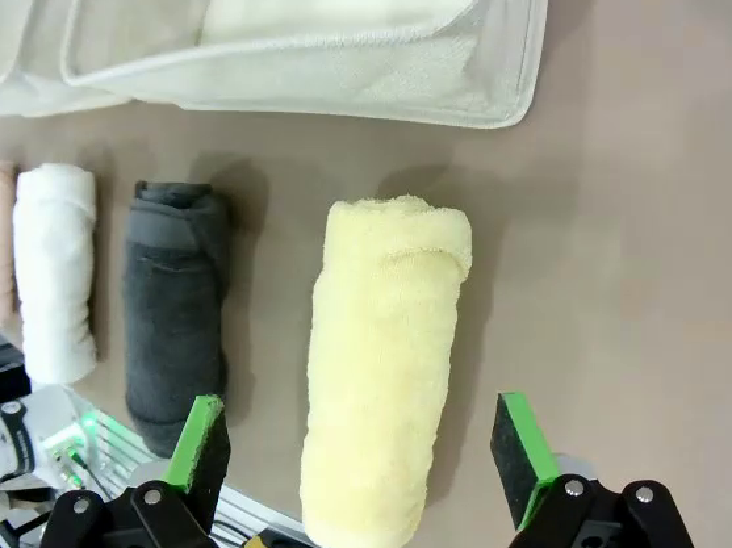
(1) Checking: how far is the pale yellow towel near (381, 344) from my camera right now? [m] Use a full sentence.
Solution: Measured from the camera, the pale yellow towel near (381, 344) is 0.230 m away.
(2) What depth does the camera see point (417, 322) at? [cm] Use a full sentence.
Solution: The distance from the camera to point (417, 322) is 22.8 cm.
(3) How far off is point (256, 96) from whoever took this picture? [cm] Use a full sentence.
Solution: In this image, the depth of point (256, 96) is roughly 25.6 cm.
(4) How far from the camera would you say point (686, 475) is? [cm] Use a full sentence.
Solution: In this image, the depth of point (686, 475) is roughly 23.1 cm.
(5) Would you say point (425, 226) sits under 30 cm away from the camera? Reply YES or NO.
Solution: YES
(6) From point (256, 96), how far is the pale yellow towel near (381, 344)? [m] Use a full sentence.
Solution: The estimated distance from the pale yellow towel near (381, 344) to point (256, 96) is 0.155 m.
